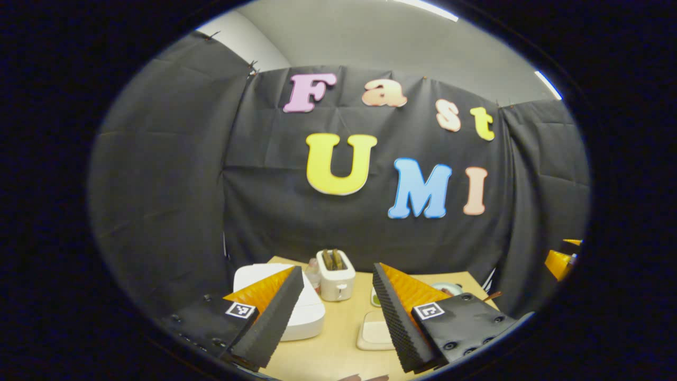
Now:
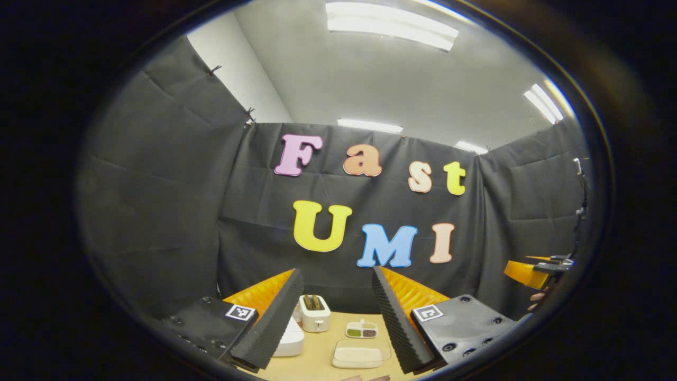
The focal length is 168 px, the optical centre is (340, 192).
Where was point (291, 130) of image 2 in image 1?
[300, 72]
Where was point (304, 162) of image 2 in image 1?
[317, 97]
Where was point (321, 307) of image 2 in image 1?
[344, 266]
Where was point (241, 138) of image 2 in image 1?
[244, 87]
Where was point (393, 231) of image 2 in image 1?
[428, 169]
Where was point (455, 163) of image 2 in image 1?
[481, 109]
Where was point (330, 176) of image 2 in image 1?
[348, 108]
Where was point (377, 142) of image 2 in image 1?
[397, 78]
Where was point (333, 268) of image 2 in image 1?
[356, 215]
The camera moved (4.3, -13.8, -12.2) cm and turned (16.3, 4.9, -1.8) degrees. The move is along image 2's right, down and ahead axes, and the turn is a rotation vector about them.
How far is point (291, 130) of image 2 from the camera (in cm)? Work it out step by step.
Match in image 1: (300, 72)
Lens distortion: too large to triangulate
Estimated depth ≈ 108.3 cm
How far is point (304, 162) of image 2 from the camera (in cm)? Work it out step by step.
Match in image 1: (317, 97)
Lens distortion: too large to triangulate
Estimated depth ≈ 100.9 cm
